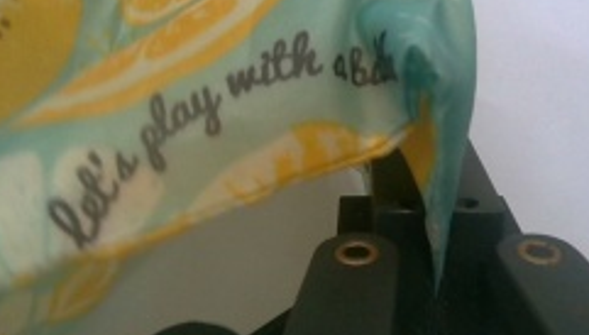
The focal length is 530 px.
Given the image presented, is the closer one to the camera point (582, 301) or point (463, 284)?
point (582, 301)

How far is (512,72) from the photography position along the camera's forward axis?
21.4 cm

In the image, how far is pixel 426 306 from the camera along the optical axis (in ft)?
0.264

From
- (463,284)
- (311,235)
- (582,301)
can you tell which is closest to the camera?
(582,301)

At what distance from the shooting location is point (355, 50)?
0.070 m

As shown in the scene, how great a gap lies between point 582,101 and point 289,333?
19.0 centimetres

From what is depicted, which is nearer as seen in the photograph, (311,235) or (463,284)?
(463,284)

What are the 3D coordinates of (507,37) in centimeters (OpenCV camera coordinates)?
(9.5, -5.8, 22.3)

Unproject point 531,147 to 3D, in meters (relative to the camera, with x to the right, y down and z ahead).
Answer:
(0.092, -0.007, 0.196)

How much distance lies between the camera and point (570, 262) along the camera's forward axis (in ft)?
0.217

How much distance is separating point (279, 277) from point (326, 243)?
0.122m

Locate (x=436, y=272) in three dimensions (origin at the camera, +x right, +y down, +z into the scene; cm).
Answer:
(2.2, 1.6, 7.9)

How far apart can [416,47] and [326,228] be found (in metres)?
0.137

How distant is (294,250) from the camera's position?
7.78 inches

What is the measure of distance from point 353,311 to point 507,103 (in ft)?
0.565

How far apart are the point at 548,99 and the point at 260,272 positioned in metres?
0.133

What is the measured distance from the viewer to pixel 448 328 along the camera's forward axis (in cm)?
8.0

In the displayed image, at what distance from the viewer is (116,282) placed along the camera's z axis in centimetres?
20.4

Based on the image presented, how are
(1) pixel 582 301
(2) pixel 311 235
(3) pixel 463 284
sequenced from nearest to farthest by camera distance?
(1) pixel 582 301 < (3) pixel 463 284 < (2) pixel 311 235

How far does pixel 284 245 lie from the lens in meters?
0.199

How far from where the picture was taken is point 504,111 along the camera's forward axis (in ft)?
0.677

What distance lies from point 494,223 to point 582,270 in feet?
0.050
